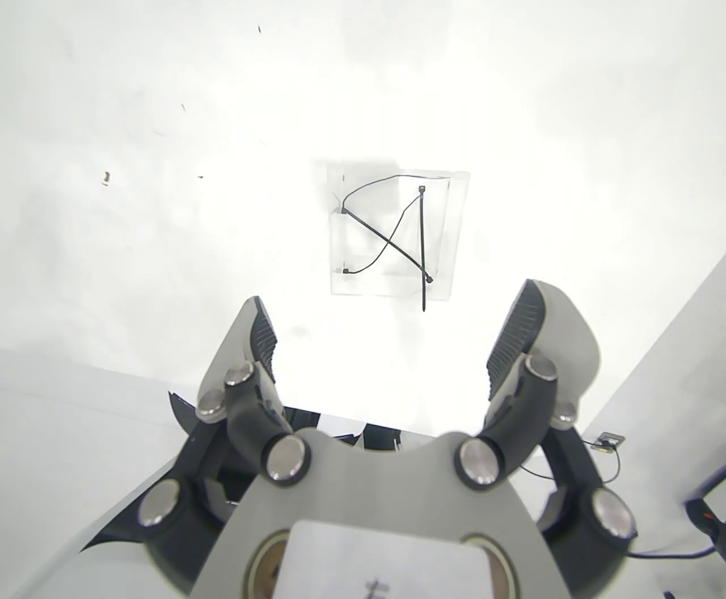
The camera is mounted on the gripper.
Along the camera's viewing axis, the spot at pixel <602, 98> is 17.7cm out.
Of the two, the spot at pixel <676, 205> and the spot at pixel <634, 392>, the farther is the spot at pixel <634, 392>.
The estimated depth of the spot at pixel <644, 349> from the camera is 25.6cm.
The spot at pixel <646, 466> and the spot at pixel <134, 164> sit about 217.6cm from each other.
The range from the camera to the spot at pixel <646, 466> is 130.1cm.
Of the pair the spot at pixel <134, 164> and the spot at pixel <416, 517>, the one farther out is the spot at pixel <134, 164>.
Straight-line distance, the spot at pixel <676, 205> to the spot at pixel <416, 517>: 29.7cm.
